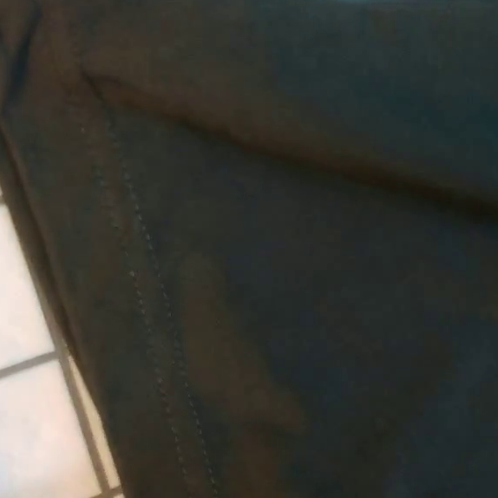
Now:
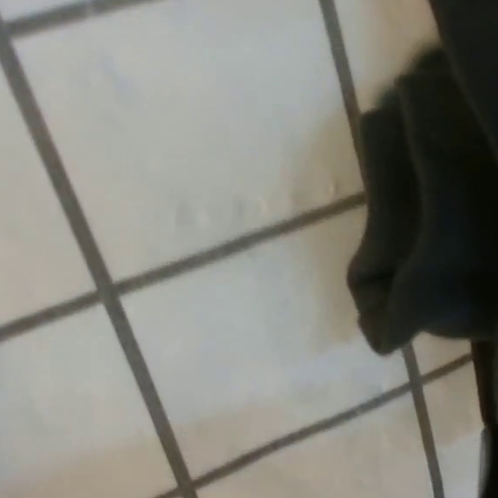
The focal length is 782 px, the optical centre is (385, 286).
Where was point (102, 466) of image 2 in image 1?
out of view
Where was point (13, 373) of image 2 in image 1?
out of view
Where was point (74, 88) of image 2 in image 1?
out of view
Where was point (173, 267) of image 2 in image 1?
out of view
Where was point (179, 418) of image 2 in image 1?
out of view
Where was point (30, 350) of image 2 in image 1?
out of view
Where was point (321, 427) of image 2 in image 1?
out of view
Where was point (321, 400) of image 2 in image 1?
out of view
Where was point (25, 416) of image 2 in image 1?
out of view
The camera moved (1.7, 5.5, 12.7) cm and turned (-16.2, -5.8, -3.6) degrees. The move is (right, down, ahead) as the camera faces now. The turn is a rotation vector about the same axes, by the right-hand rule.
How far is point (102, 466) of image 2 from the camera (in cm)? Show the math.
Same point in image 1: out of view, so can't triangulate
Depth by eye ≈ 13.1 cm
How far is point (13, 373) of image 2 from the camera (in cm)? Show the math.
Same point in image 1: out of view, so can't triangulate
Depth by eye ≈ 12.0 cm
